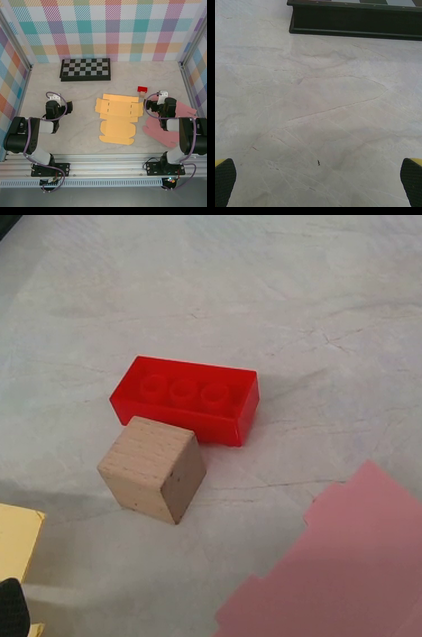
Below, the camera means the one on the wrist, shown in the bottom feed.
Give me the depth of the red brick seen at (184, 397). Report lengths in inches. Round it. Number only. 8
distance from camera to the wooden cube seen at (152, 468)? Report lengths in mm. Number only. 171
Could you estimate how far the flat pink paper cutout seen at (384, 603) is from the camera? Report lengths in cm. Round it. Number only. 14
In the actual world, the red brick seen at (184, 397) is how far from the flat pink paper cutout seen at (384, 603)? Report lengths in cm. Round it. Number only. 12
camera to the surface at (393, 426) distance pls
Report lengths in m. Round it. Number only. 0.20
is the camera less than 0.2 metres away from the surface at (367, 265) nope
